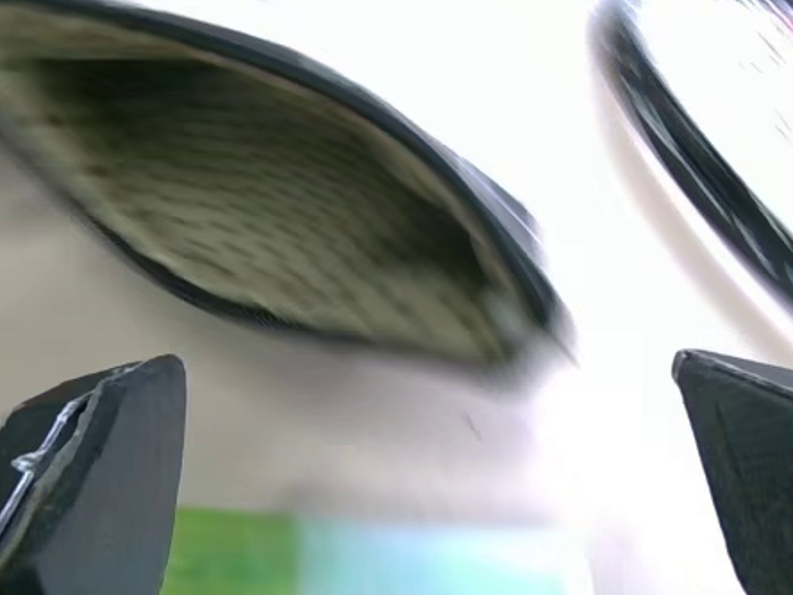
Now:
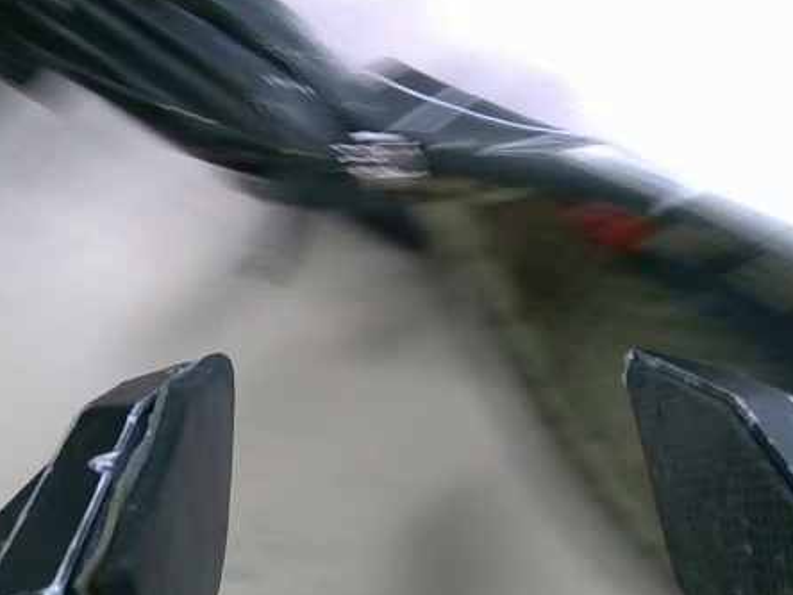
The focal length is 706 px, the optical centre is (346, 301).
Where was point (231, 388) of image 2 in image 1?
on the gripper
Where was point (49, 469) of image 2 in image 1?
on the gripper
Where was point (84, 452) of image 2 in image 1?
on the gripper
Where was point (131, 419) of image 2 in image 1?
on the gripper
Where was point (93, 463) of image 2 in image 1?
on the gripper
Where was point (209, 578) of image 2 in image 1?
on the gripper
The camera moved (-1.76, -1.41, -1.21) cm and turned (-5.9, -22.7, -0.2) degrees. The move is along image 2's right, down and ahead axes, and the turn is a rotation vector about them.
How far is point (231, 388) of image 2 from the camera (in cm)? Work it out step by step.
Match in image 1: it moves with the camera, so can't triangulate
Estimated depth ≈ 10.7 cm
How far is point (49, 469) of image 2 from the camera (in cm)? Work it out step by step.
Match in image 1: it moves with the camera, so can't triangulate
Estimated depth ≈ 6.8 cm
